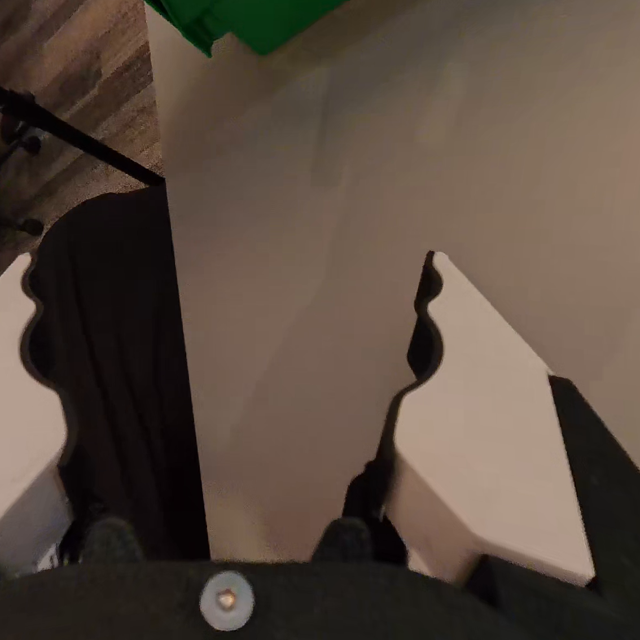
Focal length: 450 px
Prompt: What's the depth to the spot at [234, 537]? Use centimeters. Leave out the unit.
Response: 21.6

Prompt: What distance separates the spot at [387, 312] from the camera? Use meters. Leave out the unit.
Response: 0.202

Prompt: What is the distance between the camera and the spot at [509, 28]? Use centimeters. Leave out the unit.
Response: 19.8

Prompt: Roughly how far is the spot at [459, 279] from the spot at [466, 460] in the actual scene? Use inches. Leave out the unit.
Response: 2.2

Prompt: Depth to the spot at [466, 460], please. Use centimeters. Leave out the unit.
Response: 7.7

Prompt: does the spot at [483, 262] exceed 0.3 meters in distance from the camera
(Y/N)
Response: N

